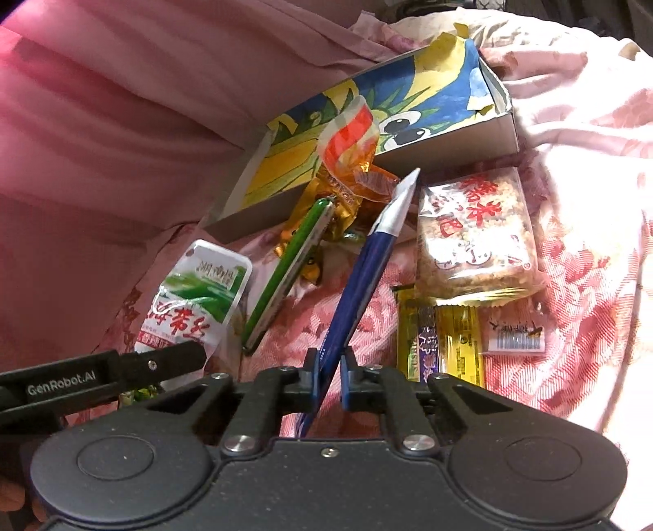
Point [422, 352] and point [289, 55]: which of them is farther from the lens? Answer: point [289, 55]
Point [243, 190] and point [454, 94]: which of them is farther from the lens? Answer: point [243, 190]
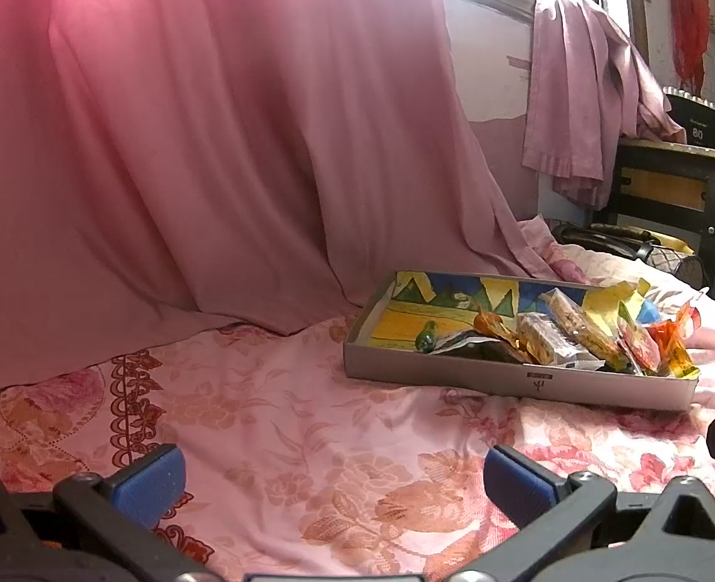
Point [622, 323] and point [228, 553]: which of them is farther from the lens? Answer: point [622, 323]
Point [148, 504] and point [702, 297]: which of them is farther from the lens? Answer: point [702, 297]
